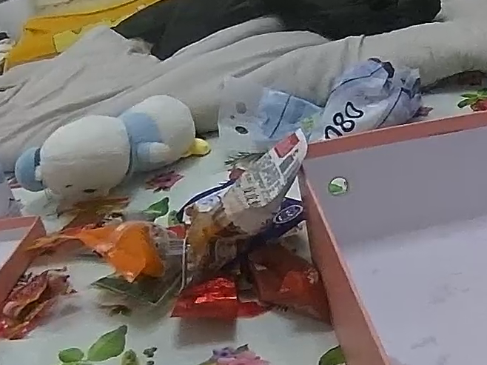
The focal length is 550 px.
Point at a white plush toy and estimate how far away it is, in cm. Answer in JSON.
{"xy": [90, 154], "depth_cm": 70.1}
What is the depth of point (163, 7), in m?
1.332
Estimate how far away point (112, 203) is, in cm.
74.2
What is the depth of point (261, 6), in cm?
105.4
